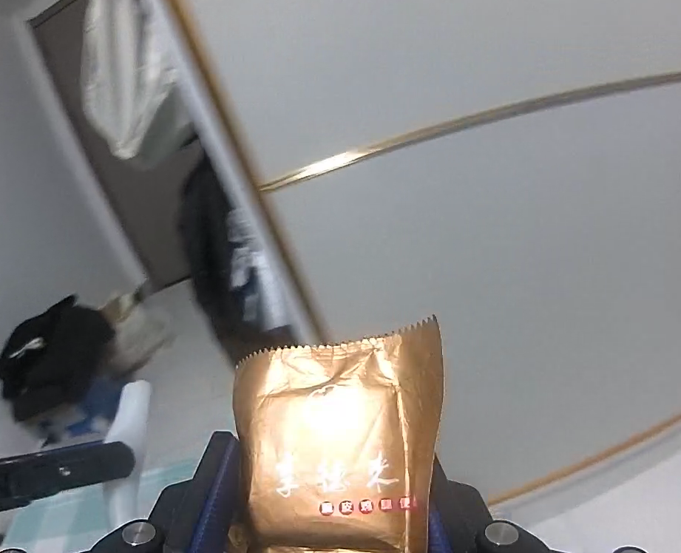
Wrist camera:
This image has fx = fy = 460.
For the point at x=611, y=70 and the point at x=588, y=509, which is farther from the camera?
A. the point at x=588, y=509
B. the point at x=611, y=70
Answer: A
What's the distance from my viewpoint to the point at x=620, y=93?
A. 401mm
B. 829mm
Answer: A
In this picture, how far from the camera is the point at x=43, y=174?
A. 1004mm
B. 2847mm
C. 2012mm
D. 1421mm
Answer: C
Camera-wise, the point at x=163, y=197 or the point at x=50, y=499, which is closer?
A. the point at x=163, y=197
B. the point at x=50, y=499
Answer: B
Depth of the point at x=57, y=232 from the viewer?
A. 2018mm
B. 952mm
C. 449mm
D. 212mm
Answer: A
